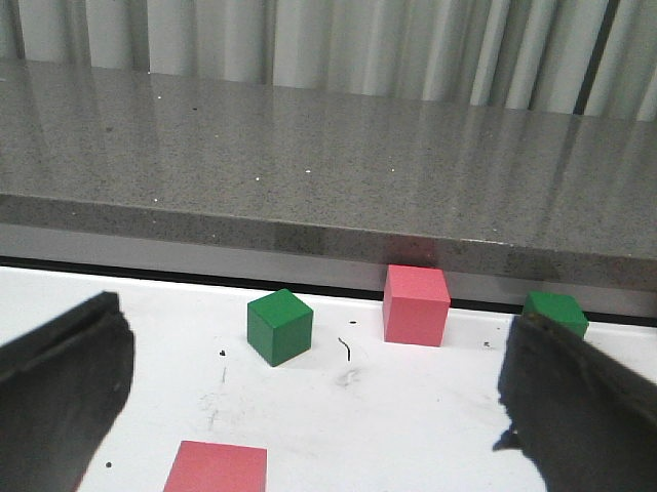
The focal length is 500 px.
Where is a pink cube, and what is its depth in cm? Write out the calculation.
Position in the image: (416, 294)
Opposite edges: (412, 344), (420, 267)
Size in pixels = √((420 - 412)² + (344 - 267)²) = 77 px
Physical size ≈ 8.2 cm
Depth = focal length · physical size / size in pixels = 500 · 8.2 / 77 = 53.2 cm
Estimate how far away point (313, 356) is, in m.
0.506
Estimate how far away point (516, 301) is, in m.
0.593
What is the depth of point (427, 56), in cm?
108.3
